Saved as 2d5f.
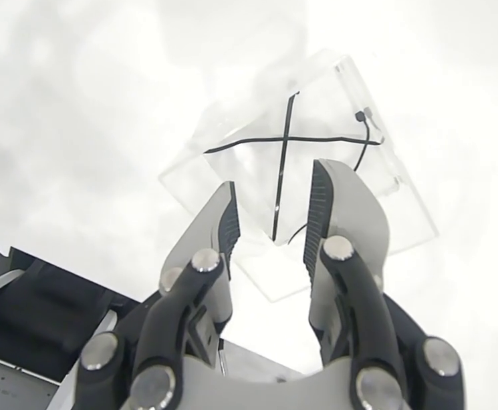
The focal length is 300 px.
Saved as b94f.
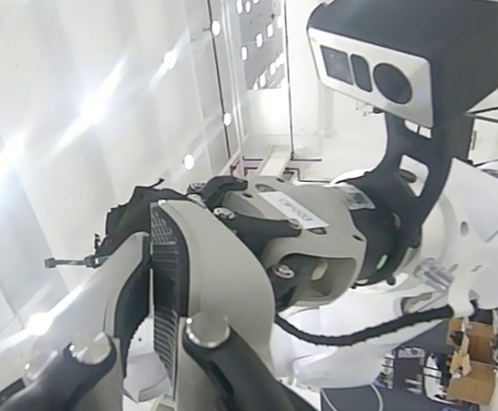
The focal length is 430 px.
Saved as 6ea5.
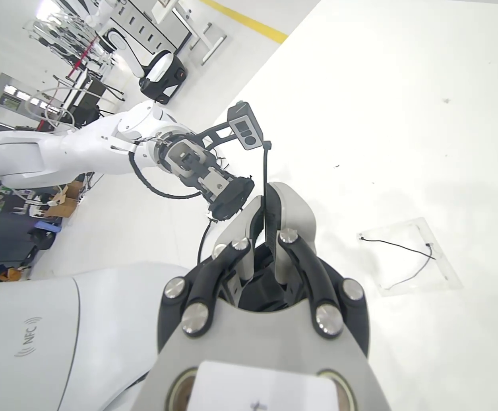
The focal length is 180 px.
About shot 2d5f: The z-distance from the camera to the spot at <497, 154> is 0.149 m.
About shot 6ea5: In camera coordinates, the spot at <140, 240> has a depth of 2.089 m.
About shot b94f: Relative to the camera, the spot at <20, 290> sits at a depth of 4.073 m.
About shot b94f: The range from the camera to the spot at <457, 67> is 0.179 m.
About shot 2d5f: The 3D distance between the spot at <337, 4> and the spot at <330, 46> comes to 0.017 m.
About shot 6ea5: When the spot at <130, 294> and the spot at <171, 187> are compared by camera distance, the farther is the spot at <171, 187>.
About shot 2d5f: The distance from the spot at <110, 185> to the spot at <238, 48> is 0.117 m.
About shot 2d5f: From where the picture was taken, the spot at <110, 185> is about 0.194 m away.
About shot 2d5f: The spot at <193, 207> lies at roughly 0.196 m from the camera.
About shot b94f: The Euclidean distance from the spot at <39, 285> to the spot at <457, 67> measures 4.844 m.
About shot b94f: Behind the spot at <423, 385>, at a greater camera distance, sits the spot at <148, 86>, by 1.352 m.
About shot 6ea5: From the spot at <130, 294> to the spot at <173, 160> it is 0.250 m.
